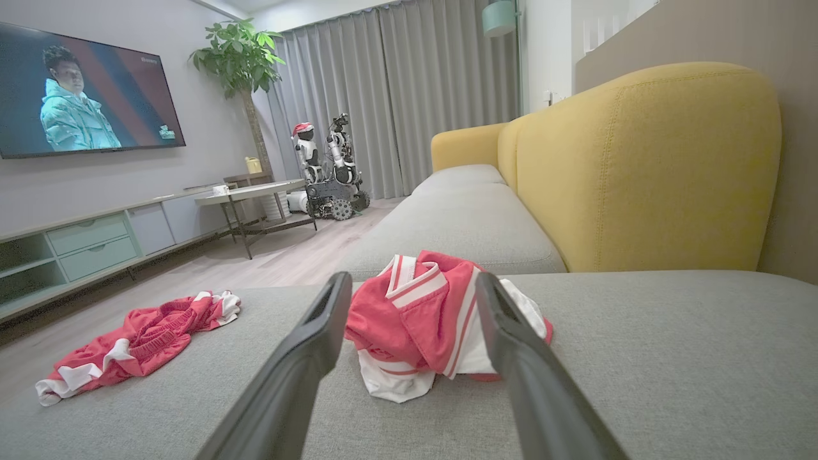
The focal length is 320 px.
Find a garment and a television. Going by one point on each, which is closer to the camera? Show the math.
Garment: at (413, 321), depth ≈ 26.3 cm
Television: at (86, 103), depth ≈ 193.2 cm
Compare the depths: 26.3 < 193.2
Closer: garment
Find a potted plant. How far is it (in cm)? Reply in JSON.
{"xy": [239, 59], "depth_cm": 293.8}
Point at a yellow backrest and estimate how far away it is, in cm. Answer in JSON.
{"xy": [646, 158], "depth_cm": 51.9}
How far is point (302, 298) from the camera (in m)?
0.540
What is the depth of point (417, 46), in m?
3.390
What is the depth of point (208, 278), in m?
1.946
